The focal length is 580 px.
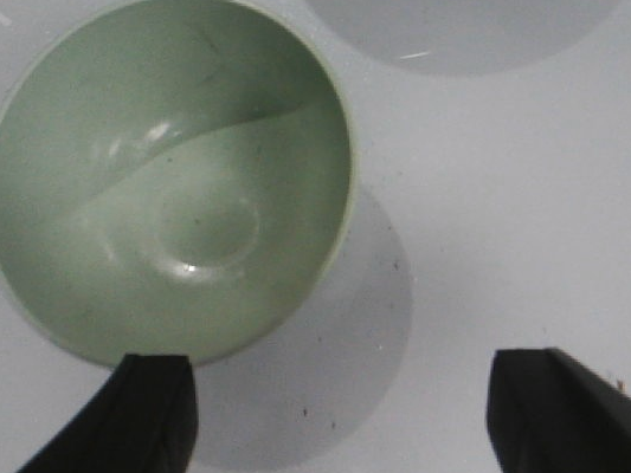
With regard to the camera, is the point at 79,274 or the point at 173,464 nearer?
the point at 173,464

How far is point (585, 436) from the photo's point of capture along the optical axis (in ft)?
0.272

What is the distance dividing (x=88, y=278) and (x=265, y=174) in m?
0.085

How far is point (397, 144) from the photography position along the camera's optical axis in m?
0.260

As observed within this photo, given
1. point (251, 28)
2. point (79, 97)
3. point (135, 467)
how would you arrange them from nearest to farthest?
point (135, 467) → point (251, 28) → point (79, 97)

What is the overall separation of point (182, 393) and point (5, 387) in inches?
7.76

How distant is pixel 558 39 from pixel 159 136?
18.7cm

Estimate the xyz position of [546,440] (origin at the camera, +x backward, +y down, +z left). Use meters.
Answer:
(-0.083, 0.029, -0.033)

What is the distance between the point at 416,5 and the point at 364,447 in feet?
0.651

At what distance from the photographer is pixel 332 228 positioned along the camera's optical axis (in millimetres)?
223

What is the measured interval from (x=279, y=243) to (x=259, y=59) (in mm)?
76

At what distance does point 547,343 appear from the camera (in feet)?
0.770

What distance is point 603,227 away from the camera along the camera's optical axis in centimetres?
24.1

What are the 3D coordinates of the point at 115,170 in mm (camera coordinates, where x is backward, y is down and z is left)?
(-272, -30, 92)

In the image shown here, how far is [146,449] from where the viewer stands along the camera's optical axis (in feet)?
0.273

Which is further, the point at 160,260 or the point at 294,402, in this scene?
the point at 160,260

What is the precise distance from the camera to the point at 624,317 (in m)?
0.233

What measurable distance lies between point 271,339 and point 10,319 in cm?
11.8

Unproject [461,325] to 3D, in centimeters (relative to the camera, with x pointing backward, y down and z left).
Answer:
(-24.0, 3.7, -6.0)

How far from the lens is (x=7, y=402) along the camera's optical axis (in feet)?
0.836

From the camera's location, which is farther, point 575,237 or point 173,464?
point 575,237

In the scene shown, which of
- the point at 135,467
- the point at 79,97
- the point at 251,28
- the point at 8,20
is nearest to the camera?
the point at 135,467

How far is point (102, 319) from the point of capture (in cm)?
22.4
